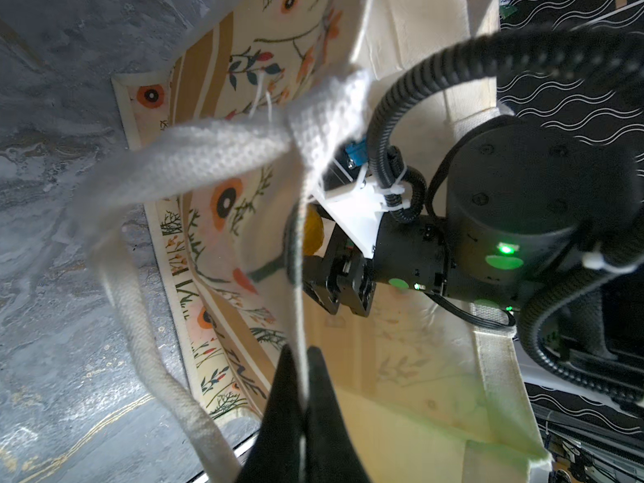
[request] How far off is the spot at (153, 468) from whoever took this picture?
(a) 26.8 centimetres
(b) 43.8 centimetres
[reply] (a)
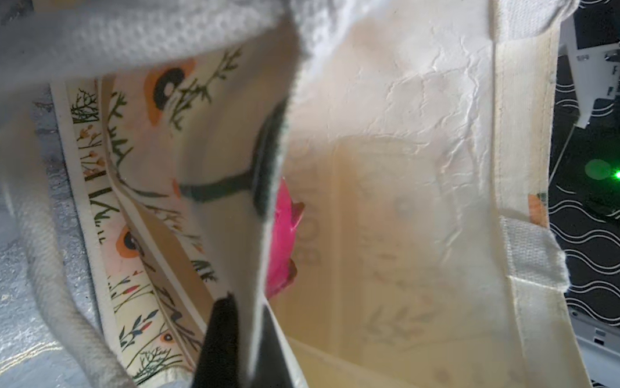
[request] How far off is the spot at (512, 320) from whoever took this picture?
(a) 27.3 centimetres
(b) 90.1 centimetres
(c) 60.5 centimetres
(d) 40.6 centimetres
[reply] (a)
